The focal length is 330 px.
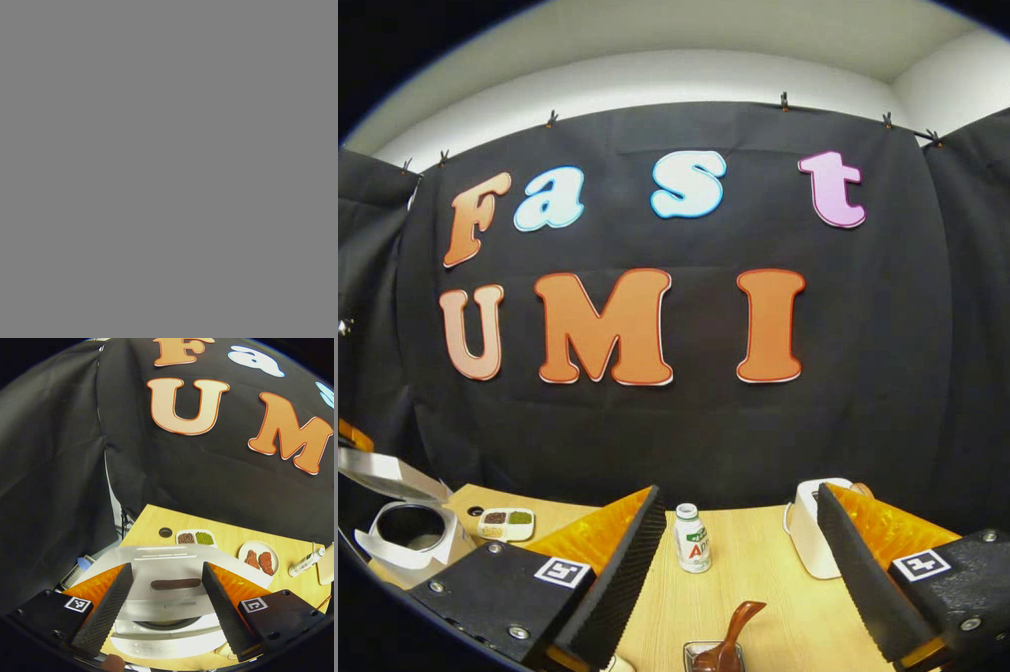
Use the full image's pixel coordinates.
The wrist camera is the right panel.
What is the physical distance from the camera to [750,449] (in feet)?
2.48

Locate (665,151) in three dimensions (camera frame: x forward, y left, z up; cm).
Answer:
(74.3, 5.1, 57.5)

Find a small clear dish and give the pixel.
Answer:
(714, 666)

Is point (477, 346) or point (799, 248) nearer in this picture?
point (799, 248)

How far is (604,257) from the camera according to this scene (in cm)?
77.4

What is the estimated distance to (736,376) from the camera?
748mm

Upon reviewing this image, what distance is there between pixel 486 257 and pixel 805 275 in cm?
90.9

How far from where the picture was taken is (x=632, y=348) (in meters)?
0.78

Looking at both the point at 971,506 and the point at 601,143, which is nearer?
the point at 971,506

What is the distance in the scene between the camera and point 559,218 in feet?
2.59

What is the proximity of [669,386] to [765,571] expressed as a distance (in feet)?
1.73

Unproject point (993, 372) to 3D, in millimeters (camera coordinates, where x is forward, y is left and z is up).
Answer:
(476, -771, -93)

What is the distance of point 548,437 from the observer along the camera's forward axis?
0.83m

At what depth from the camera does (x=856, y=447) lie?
0.71 metres

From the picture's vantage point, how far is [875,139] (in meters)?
0.66

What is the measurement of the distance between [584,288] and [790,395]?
599 millimetres

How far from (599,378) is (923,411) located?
35.56 inches

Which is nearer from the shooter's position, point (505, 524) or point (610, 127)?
point (505, 524)
